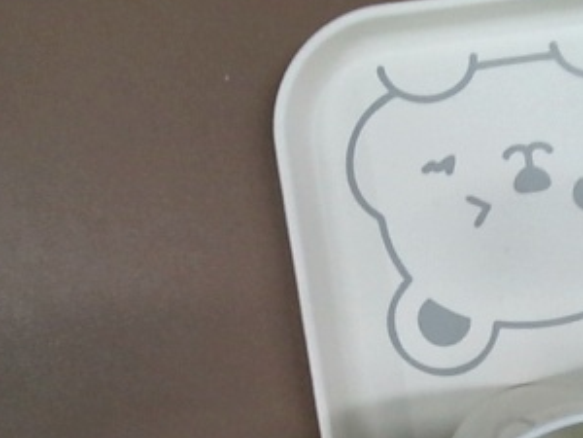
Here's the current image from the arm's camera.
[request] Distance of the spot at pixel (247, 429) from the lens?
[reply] Estimated at 8.7 inches.
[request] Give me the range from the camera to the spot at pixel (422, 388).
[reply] Somewhere near 8.3 inches.
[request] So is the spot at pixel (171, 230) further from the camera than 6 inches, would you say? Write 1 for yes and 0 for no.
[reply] 1
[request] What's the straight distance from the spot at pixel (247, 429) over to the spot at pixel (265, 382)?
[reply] approx 0.6 inches
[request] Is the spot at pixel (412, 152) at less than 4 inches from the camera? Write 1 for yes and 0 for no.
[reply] 0
